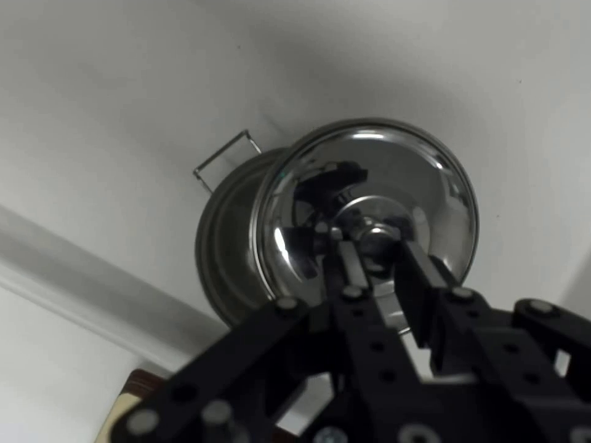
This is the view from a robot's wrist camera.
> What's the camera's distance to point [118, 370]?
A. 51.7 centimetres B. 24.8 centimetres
B. 24.8 centimetres
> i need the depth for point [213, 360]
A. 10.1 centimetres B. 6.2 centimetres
A. 10.1 centimetres
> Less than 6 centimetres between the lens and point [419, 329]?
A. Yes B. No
B. No
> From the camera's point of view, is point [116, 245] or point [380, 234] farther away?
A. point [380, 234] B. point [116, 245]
B. point [116, 245]
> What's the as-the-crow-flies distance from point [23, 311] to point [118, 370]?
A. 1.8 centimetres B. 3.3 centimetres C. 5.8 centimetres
C. 5.8 centimetres
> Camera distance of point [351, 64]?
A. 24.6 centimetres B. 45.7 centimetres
A. 24.6 centimetres
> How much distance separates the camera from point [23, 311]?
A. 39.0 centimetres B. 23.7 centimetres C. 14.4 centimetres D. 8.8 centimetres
B. 23.7 centimetres
